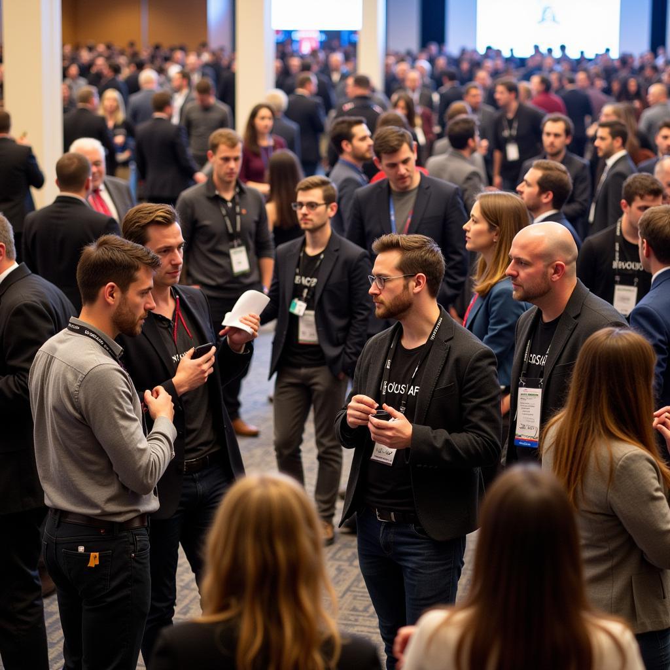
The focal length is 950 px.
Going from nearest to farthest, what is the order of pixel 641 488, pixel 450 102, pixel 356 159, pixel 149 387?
pixel 641 488, pixel 149 387, pixel 356 159, pixel 450 102

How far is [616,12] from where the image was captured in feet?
85.6

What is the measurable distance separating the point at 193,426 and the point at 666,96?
28.5 ft

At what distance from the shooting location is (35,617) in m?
3.09

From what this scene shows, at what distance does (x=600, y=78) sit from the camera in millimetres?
15633

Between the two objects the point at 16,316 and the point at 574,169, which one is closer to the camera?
the point at 16,316

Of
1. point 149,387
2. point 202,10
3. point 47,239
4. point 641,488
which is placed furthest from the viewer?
point 202,10

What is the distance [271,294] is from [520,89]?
24.6 ft

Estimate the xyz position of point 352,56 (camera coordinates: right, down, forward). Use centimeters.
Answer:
(40, -619, 2109)

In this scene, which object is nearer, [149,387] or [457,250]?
[149,387]

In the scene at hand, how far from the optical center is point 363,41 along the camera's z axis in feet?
48.8

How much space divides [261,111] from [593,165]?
11.5 feet

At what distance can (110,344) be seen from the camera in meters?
2.52

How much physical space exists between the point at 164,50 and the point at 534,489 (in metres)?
24.1

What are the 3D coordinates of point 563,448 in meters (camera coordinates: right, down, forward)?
(0.53, 0.26, 2.20)

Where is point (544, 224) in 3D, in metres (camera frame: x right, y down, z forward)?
(0.68, -0.36, 3.09)

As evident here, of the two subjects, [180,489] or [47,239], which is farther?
[47,239]

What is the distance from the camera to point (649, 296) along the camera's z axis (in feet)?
10.7

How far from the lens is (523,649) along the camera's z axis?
4.71ft

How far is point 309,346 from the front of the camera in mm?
4547

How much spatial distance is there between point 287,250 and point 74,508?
232 cm

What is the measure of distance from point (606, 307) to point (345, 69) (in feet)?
49.3

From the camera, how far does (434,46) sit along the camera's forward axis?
2298cm
